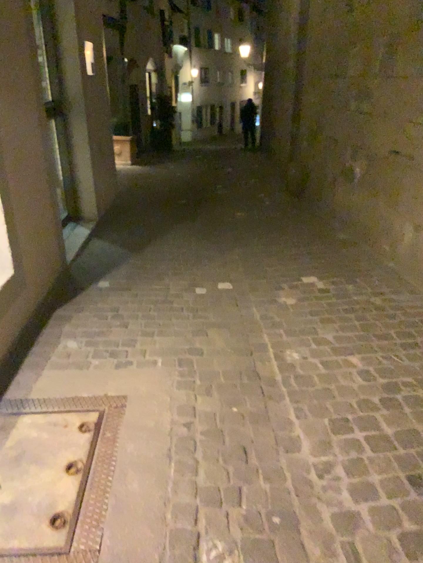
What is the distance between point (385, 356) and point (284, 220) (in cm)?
274

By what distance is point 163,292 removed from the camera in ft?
10.5

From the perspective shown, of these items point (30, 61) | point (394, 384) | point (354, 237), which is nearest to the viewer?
point (394, 384)

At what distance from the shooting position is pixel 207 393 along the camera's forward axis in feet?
7.09

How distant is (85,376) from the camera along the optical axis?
7.44ft

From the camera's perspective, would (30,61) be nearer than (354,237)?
Yes

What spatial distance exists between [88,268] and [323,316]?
180 centimetres

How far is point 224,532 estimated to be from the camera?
58.9 inches

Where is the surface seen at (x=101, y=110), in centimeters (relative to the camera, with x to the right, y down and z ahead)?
(-112, -170, 481)

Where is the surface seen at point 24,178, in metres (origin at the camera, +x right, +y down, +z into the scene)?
(-1.04, -0.54, 2.62)

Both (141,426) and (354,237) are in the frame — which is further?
(354,237)

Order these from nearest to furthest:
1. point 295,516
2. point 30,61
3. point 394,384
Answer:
point 295,516, point 394,384, point 30,61

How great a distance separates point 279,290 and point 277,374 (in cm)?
103

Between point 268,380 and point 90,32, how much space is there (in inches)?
154

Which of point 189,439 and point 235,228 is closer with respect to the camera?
point 189,439

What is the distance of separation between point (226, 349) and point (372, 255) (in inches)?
73.3

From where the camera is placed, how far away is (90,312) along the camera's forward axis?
2906mm

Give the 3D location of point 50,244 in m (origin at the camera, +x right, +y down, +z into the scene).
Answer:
(-1.03, -0.20, 3.04)

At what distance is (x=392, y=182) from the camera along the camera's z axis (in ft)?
11.9

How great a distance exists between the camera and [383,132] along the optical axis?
3.80 m

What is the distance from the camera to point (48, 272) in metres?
2.97

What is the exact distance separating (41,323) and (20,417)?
2.85 ft

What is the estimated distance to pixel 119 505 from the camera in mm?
1574
